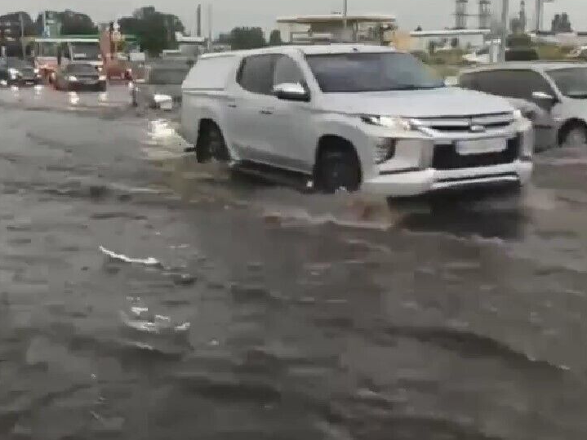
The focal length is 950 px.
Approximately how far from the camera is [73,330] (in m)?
5.91

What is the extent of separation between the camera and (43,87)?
4918cm

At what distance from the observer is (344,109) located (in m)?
9.40

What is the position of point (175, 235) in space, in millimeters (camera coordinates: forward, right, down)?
(8968, -1112, 147)

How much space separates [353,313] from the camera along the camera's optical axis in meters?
6.27

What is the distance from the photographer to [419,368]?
17.0 ft

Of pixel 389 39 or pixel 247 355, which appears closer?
pixel 247 355

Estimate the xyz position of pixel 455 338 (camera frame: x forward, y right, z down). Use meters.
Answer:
(5.71, 0.96, 0.70)

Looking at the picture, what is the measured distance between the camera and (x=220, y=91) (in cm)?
1213

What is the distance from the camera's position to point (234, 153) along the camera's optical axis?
39.3 feet

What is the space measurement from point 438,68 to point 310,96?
2825 centimetres

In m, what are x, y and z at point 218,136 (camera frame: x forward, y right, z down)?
(12.67, -1.00, -1.11)

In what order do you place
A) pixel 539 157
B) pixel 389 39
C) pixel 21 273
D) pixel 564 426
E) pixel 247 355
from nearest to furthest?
1. pixel 564 426
2. pixel 247 355
3. pixel 21 273
4. pixel 539 157
5. pixel 389 39

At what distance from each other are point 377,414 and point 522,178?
5.33 metres

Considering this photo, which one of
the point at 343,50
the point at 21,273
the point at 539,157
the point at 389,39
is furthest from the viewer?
the point at 389,39

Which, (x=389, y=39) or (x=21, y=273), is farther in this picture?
(x=389, y=39)

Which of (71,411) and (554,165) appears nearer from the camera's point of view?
(71,411)

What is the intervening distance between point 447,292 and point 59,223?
4531mm

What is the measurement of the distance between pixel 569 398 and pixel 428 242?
12.3 feet

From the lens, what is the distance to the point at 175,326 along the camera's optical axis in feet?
19.8

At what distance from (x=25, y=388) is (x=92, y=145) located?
43.4 ft

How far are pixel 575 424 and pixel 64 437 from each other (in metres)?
2.33

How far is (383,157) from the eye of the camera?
29.1 feet
